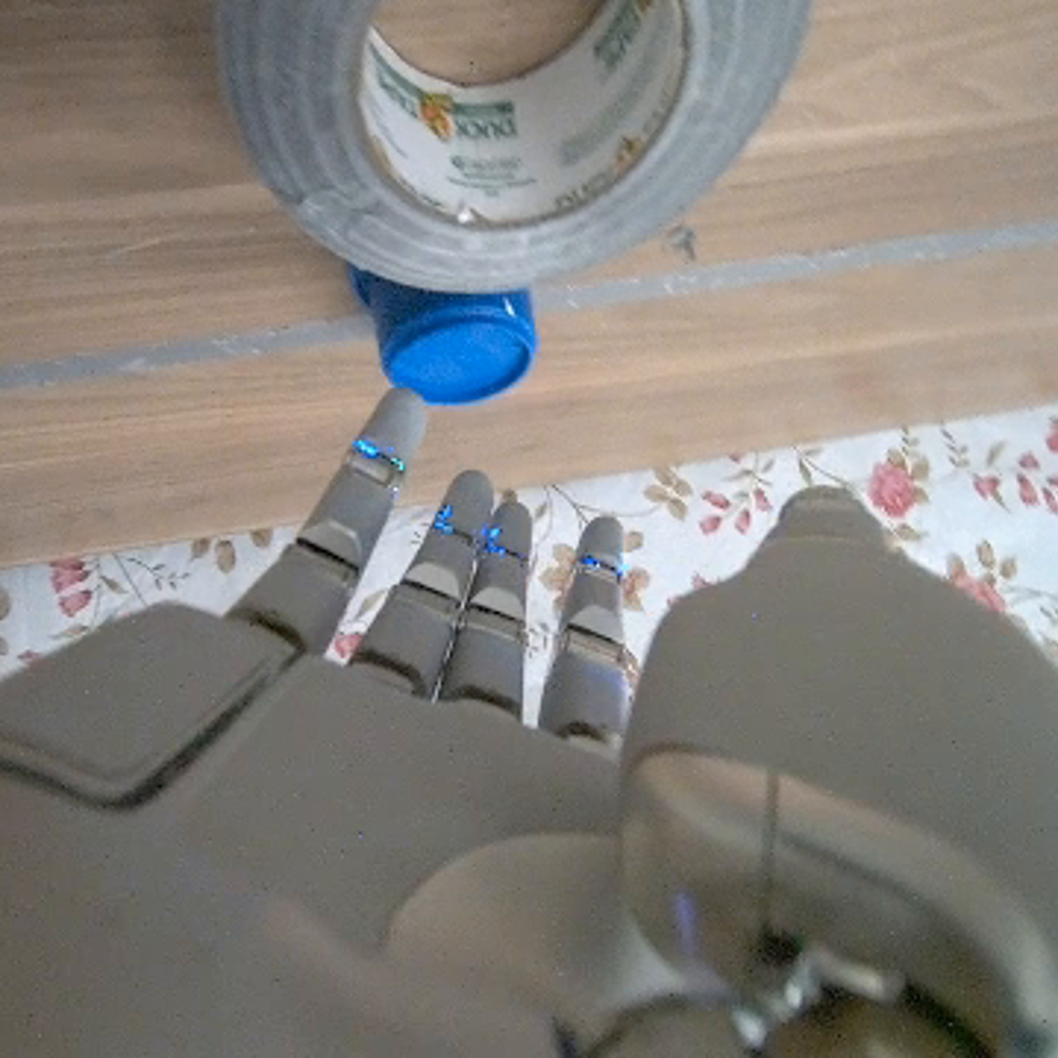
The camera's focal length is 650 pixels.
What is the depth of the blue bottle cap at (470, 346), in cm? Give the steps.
Actual span ≈ 6.5 cm
Opposite edges: (378, 335), (536, 355)
Span in the image = sqrt((536 - 378)^2 + (355 - 335)^2) = 159 px
Distance from the camera = focal length * actual span / span in the image = 650 * 6.5 / 159 = 26.6 cm
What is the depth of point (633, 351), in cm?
38.3
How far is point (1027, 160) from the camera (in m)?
0.288
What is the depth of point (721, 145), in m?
0.175
